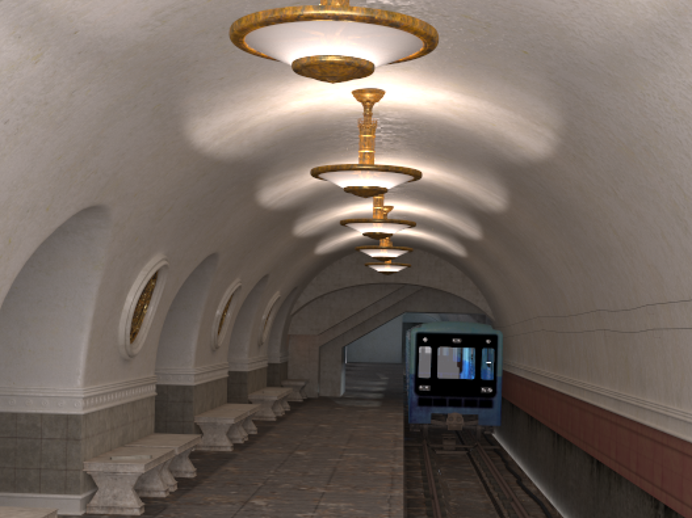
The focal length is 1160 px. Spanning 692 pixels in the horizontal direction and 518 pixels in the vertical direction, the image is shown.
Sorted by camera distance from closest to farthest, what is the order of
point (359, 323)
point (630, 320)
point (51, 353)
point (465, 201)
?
point (51, 353) → point (630, 320) → point (465, 201) → point (359, 323)

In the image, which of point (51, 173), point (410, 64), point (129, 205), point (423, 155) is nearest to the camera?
point (51, 173)

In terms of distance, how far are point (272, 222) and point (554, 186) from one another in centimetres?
644

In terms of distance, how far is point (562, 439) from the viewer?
61.1 ft

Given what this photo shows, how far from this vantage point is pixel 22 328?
36.8 feet

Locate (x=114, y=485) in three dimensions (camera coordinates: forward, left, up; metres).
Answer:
(11.27, 2.26, -2.22)

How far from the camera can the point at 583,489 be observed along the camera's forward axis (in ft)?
53.5

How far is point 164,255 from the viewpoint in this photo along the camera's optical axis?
13054 mm

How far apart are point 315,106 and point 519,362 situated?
14.8 metres

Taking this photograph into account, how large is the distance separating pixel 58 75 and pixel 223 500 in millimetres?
6433

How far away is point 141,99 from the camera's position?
8.45m

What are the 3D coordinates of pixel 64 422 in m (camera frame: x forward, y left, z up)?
(11.18, 2.72, -1.59)

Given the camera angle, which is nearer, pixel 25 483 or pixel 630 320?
pixel 25 483

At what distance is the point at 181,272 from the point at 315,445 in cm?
515

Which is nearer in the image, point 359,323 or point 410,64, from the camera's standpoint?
point 410,64

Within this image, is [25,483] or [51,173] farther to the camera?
[25,483]

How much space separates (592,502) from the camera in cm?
1550

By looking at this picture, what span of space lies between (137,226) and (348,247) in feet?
53.7

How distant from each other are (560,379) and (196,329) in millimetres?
5723

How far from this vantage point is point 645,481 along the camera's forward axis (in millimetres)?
11767

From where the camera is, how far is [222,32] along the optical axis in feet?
26.0

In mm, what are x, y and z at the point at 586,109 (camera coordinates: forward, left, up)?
(8576, -1751, 1086)

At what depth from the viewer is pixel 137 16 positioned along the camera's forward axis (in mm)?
6960
